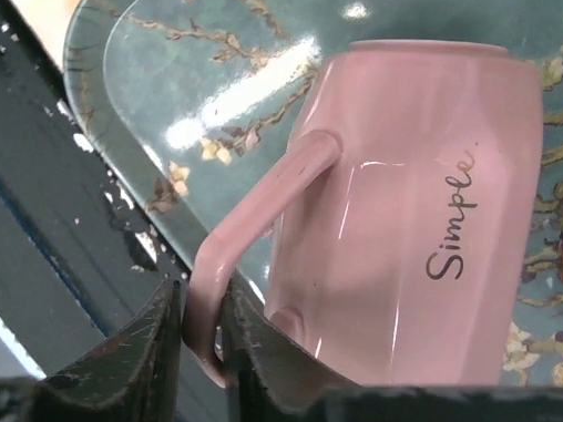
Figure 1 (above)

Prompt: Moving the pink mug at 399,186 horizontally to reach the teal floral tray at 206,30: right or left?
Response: Left.

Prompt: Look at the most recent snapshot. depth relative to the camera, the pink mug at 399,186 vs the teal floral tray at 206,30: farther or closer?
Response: Closer.

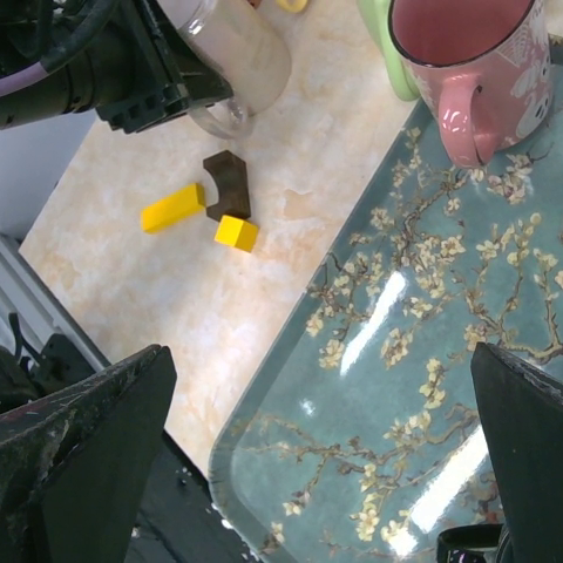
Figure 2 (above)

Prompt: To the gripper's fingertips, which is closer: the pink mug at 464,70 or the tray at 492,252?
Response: The pink mug.

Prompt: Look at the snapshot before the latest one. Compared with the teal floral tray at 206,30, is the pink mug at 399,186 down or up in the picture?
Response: Down.

